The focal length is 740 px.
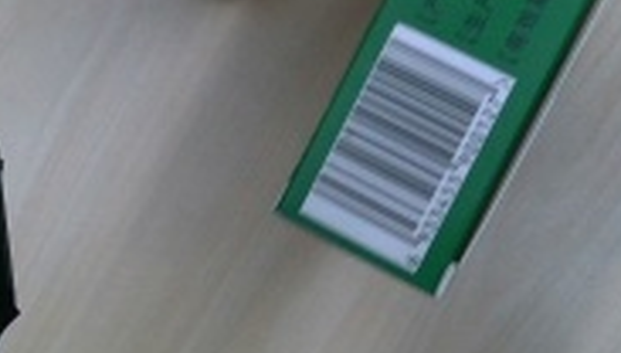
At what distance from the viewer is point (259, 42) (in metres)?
0.251

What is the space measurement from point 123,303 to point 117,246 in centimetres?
2.0

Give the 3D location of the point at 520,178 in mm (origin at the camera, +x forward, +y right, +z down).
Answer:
(246, 70, 0)

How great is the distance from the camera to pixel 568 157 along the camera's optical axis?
9.63 inches

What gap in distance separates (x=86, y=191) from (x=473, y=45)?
0.186 meters

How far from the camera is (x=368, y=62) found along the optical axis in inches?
4.29

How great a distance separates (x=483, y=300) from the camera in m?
0.250

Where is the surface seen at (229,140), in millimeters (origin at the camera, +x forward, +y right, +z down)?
(254, -28, -13)

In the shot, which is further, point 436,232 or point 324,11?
point 324,11

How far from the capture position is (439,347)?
0.826 feet

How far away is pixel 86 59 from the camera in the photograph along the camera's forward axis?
257 mm

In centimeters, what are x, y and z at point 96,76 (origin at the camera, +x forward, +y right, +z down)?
(25.7, -7.5, -3.5)

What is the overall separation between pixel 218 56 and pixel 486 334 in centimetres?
13.1

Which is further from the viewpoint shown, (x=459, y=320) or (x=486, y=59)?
(x=459, y=320)

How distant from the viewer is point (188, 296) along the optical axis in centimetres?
25.8

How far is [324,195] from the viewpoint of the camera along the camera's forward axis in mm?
111

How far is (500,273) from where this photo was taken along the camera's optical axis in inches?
9.79

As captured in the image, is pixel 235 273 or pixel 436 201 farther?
pixel 235 273

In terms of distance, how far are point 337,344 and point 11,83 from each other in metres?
0.147

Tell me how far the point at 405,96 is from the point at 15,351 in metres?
0.210

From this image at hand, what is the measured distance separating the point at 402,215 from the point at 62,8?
0.622 feet
